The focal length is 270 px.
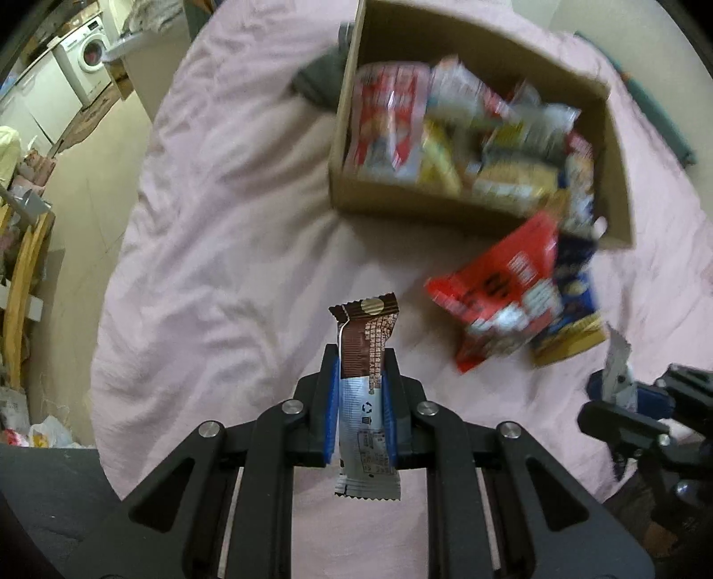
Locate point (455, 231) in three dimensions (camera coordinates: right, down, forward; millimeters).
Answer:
(84, -48, 226)

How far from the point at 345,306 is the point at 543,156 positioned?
23.7 centimetres

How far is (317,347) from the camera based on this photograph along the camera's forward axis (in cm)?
18.4

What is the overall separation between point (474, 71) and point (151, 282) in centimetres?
36.5

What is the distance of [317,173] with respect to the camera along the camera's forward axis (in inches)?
9.28

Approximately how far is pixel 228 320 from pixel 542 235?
22.0 centimetres

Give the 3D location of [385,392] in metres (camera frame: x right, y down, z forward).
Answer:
(0.010, 0.038, 0.093)

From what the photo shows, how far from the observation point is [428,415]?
0.244 ft

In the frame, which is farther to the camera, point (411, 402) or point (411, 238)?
point (411, 238)

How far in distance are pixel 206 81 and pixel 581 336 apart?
0.49m

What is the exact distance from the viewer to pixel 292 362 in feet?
0.59

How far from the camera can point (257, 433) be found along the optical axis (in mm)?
64

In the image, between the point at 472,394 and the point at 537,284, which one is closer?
the point at 537,284

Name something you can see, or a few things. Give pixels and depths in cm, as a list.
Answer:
- pink bed (214,285): 18.8 cm
- brown bar (366,356): 10.8 cm

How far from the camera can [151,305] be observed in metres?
0.17

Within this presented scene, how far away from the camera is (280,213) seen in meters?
0.22

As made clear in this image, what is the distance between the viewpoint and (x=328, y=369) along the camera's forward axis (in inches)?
3.90

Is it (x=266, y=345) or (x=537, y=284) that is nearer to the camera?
(x=537, y=284)
